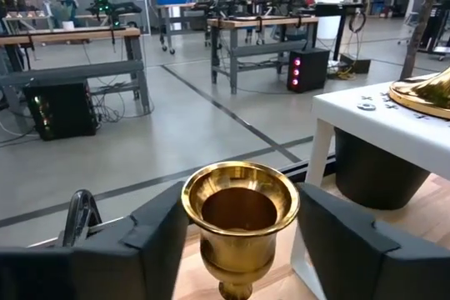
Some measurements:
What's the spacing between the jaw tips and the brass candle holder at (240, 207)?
0.9 cm
